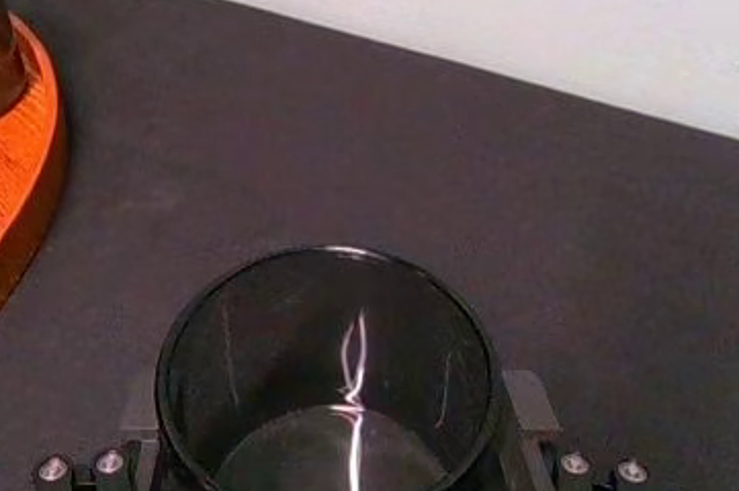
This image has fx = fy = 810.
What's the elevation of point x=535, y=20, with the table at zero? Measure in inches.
Its height is 1.0 in.

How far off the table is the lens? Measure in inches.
It's 7.3 in up.

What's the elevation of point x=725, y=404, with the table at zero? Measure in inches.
Its height is 0.0 in.

